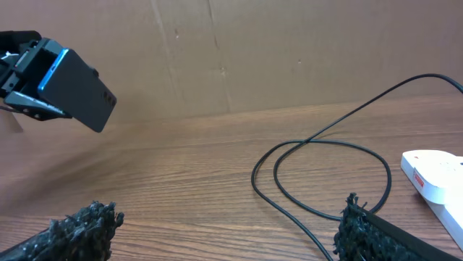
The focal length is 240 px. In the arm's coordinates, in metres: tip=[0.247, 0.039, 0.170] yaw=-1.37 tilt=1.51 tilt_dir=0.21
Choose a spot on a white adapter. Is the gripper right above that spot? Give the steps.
White adapter: at (431, 167)
Spot straight below the gripper: below the image
Gap right in the image: about 0.213 m
Gap up in the image: about 0.152 m
Image right, in the arm's axes = (cos(yaw), sin(yaw)) = (cos(-1.37), sin(-1.37)) = (0.199, -0.980)
Image up, in the arm's axes = (-sin(yaw), cos(yaw)) = (0.980, 0.199)
Move = gap right * image right + gap up * image up = 0.213 * (0.199, -0.980) + 0.152 * (0.980, 0.199) = (0.191, -0.178) m
Goal = tip + move = (0.247, 0.039) + (0.191, -0.178) = (0.438, -0.139) m
Length of the move = sqrt(0.191^2 + (-0.178)^2) = 0.261 m
Lined up (within 0.02 m)? 0.261 >= 0.02, so no
